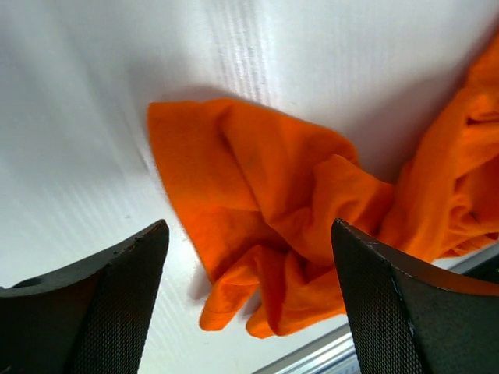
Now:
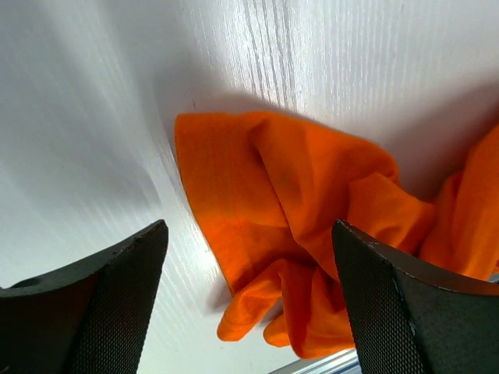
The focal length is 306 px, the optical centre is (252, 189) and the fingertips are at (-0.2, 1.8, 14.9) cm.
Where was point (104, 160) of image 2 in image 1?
[81, 146]
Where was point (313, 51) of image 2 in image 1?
[270, 46]
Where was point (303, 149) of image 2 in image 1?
[268, 136]
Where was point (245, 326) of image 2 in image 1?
[226, 314]
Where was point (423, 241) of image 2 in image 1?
[383, 218]
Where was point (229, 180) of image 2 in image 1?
[201, 165]
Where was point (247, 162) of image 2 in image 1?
[216, 147]
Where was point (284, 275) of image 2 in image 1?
[260, 260]
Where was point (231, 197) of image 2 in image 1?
[204, 182]
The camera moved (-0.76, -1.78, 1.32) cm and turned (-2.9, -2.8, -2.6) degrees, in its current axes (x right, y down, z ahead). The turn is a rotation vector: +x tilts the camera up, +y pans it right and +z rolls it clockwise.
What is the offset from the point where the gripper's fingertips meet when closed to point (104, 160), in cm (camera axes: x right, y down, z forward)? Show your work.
In image 1: (81, 146)
Lens distortion: small
Without the rotation = (81, 146) rotated by (2.9, 2.8, 2.6) degrees = (101, 124)
Parallax in y = 124 - 160 = -36 px
Pixels from centre = 124 - 189 = -65 px
Depth = (focal length × move down - pixels from centre × move ahead) / parallax = (306 × (-1.78) - (-65) × 1.32) / (-36) = (-544.68 - (-85.8)) / (-36) = -458.88 / (-36) = 12.7 cm
Right of the camera = (x - centre x) × depth / focal length = (104 - 252) × 12.7 / 306 = -6.1 cm
Down from the camera = (y - centre y) × depth / focal length = (160 - 189) × 12.7 / 306 = -1.2 cm
Offset = (right, down, depth) - fingertips = (-6.1, -1.2, 12.7) - (-0.2, 1.8, 14.9) = (-5.9, -3.0, -2.2) cm
Would closing now pinch that exact spot? no
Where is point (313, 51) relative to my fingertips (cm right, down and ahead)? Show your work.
In image 1: (270, 46)
Lens distortion: small
Without the rotation = (270, 46) rotated by (2.9, 2.8, 2.6) degrees = (293, 27)
Parallax in y = 27 - 51 = -24 px
Pixels from centre = 27 - 189 = -162 px
Depth = (focal length × move down - pixels from centre × move ahead) / parallax = (306 × (-1.78) - (-162) × 1.32) / (-24) = (-544.68 - (-213.84)) / (-24) = -330.84 / (-24) = 13.8 cm
Right of the camera = (x - centre x) × depth / focal length = (313 - 252) × 13.8 / 306 = 2.8 cm
Down from the camera = (y - centre y) × depth / focal length = (51 - 189) × 13.8 / 306 = -6.2 cm
Offset = (right, down, depth) - fingertips = (2.8, -6.2, 13.8) - (-0.2, 1.8, 14.9) = (3.0, -8.0, -1.1) cm
Would closing now pinch that exact spot? no
